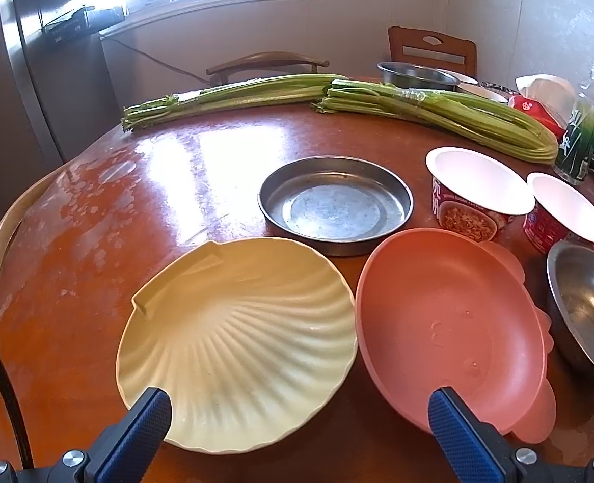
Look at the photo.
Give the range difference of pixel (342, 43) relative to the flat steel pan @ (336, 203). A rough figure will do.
35 in
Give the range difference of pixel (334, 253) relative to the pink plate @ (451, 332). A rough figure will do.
2 in
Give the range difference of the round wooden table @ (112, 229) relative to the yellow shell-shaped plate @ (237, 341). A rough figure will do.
4 in
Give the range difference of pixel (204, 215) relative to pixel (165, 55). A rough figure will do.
-31 in
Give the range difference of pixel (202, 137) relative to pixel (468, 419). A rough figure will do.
14 in
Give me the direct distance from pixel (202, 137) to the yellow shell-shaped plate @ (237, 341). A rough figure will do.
14 in
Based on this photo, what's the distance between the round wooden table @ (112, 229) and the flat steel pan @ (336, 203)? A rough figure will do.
9 in
